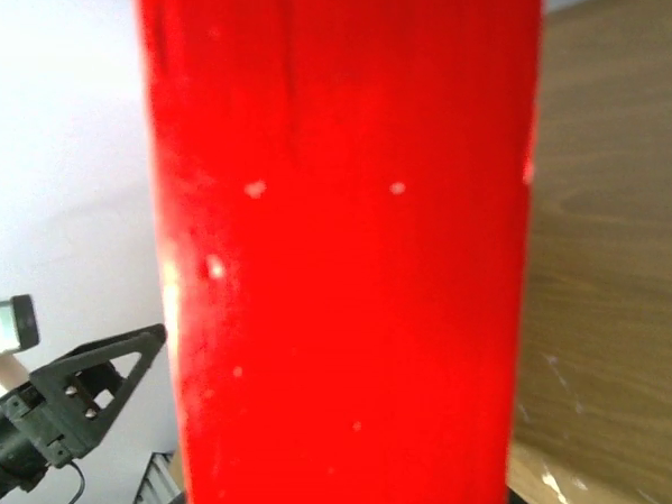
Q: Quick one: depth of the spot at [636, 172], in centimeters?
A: 33.3 cm
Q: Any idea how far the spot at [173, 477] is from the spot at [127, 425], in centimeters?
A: 12.0 cm
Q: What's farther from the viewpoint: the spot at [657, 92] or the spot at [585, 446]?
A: The spot at [657, 92]
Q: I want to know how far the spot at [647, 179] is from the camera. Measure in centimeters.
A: 32.5 cm
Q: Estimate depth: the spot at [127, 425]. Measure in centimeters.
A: 74.1 cm
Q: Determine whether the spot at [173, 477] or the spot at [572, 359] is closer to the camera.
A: The spot at [572, 359]
